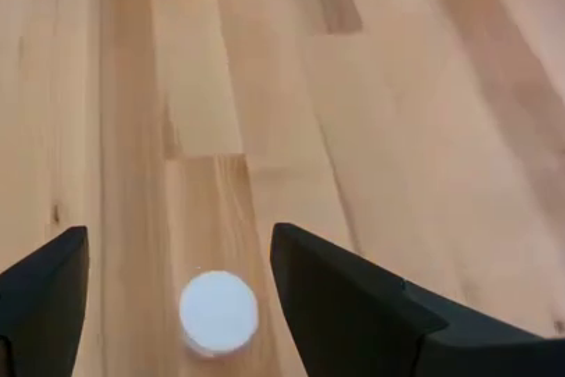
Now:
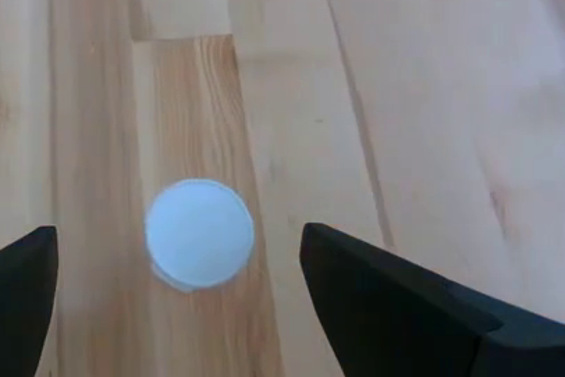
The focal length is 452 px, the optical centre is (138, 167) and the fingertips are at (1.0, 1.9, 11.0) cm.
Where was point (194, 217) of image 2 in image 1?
[213, 300]
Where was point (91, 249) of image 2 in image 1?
[132, 327]
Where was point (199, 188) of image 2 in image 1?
[218, 278]
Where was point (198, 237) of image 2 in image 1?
[216, 314]
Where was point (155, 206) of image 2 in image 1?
[183, 294]
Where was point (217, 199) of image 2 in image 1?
[232, 287]
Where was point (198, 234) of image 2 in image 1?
[216, 312]
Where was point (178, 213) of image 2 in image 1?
[202, 297]
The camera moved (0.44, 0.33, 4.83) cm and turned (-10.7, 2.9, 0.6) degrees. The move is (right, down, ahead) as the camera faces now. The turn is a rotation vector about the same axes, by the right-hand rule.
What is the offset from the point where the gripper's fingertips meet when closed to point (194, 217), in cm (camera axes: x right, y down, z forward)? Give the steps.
In image 1: (213, 300)
Lens distortion: small
Without the rotation = (213, 300) rotated by (10.7, -2.9, -0.6) degrees = (188, 211)
Disparity in x = 188 - 194 = -6 px, too small to triangulate
Estimated depth ~ 10.8 cm
Right of the camera = (x - centre x) * depth / focal length = (194 - 138) * 10.8 / 452 = 1.3 cm
Down from the camera = (y - centre y) * depth / focal length = (217 - 167) * 10.8 / 452 = 1.2 cm
Offset = (right, down, depth) - fingertips = (1.3, 1.2, 10.8) - (1.0, 1.9, 11.0) = (0.3, -0.7, -0.2) cm
Is that point where the fingertips would close? yes
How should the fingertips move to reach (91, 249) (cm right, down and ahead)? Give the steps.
In image 1: (132, 327)
Lens distortion: small
Without the rotation = (132, 327) rotated by (10.7, -2.9, -0.6) degrees = (111, 237)
Disparity in x = 111 - 91 = 20 px
Pixels from centre = 111 - 138 = -27 px
Depth = (focal length * move right - pixels from centre * move ahead) / disparity = (452 * 0.44 - (-27) * 4.83) / 20 = (198.88 - (-130.41)) / 20 = 329.29 / 20 = 16.5 cm
Right of the camera = (x - centre x) * depth / focal length = (91 - 138) * 16.5 / 452 = -1.7 cm
Down from the camera = (y - centre y) * depth / focal length = (249 - 167) * 16.5 / 452 = 3.0 cm
Offset = (right, down, depth) - fingertips = (-1.7, 3.0, 16.5) - (1.0, 1.9, 11.0) = (-2.7, 1.1, 5.5) cm
Is that point where the fingertips would close? no
